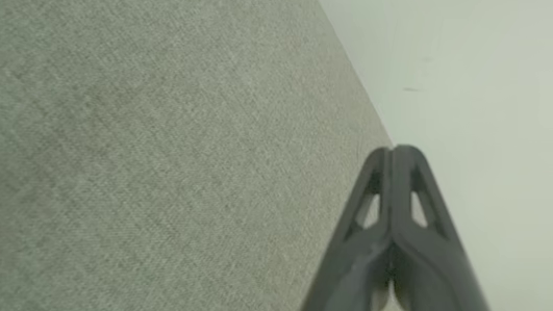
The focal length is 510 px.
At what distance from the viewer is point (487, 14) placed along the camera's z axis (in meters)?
0.53

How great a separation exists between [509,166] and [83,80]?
0.56 meters

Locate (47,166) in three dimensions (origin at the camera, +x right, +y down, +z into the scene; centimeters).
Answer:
(-7.6, 0.4, 18.8)

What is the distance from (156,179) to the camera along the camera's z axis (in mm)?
229

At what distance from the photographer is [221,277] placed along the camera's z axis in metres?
0.24

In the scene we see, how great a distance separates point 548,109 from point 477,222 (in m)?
0.19

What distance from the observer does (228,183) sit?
0.880 ft

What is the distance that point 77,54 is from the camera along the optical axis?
215 millimetres

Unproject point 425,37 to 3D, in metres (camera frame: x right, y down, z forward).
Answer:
(0.170, -0.137, 0.559)

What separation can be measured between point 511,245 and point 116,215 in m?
0.63

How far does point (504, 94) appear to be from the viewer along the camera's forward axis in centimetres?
57.0

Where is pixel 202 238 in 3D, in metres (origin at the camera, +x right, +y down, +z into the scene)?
(-0.032, 0.038, 0.242)

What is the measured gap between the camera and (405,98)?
23.74 inches

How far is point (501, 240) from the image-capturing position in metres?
0.68

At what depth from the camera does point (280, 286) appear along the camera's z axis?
0.28 metres

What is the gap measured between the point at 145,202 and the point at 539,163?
21.76 inches
